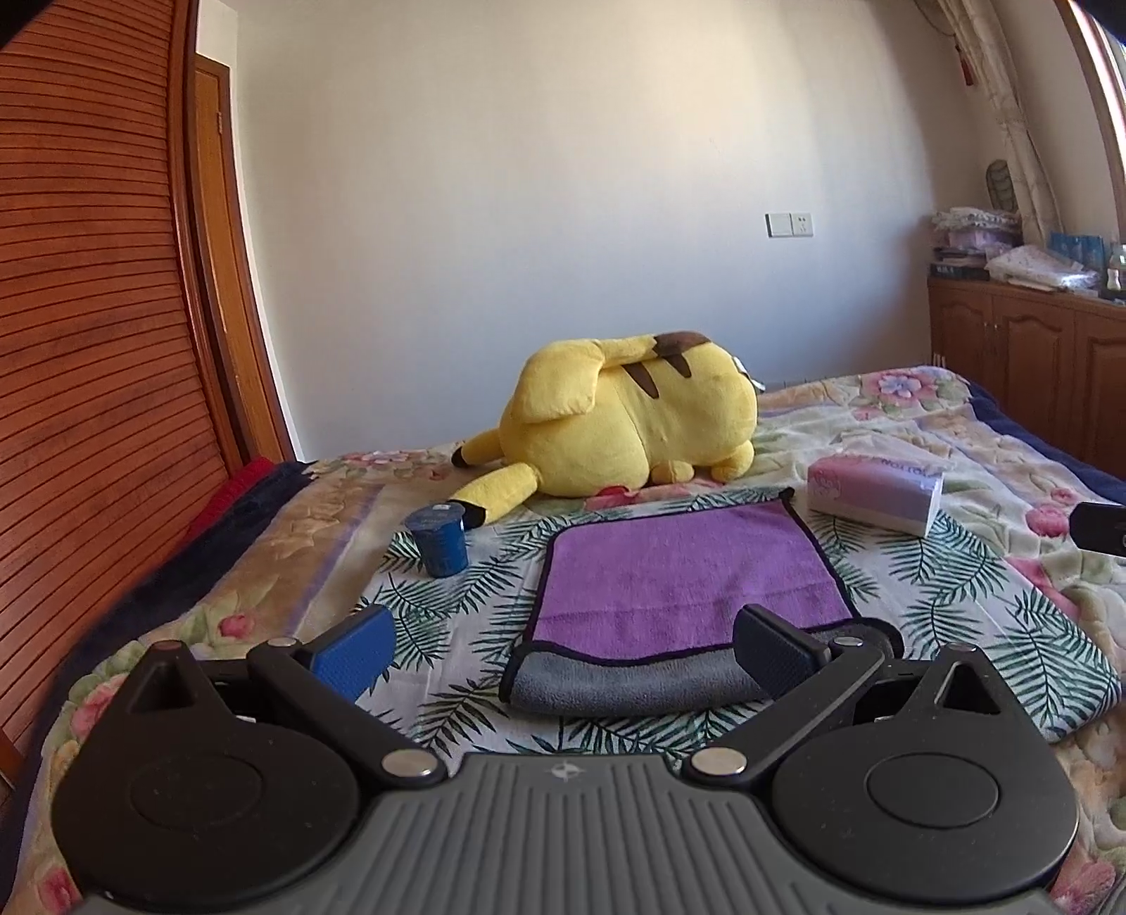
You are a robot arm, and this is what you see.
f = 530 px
Toward the small blue cup at column 440, row 539, the pink tissue pack at column 875, row 490 needs a camera-frame move of 47.5 cm left, 5.3 cm down and 4.6 cm forward.
the depth move for the purple towel at column 675, row 571 to reach the yellow plush toy, relative to the camera, is farther
To reach the purple towel at column 675, row 571, the pink tissue pack would have to move horizontally in the image, toward the left.
The side of the image the yellow plush toy must move toward to reach the small blue cup is the left.
In this shot, the vertical image direction of the yellow plush toy with respect to the purple towel at column 675, row 571 is up.
